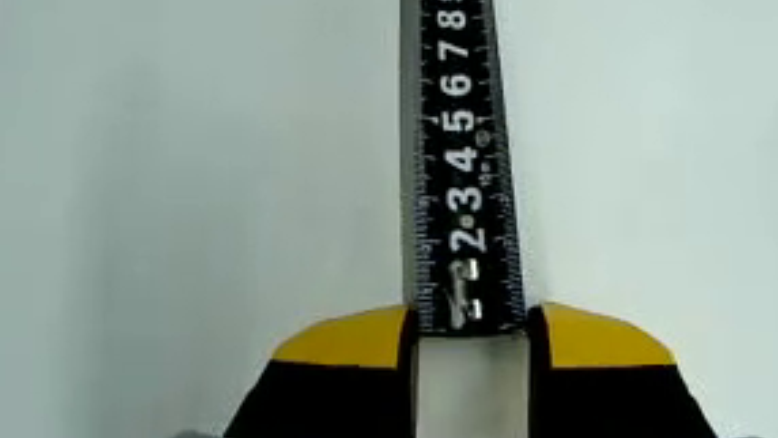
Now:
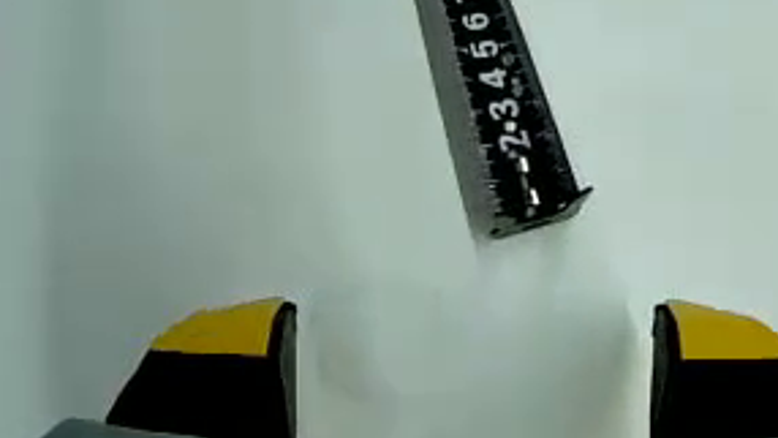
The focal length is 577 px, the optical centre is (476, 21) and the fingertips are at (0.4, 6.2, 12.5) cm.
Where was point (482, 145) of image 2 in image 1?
[427, 198]
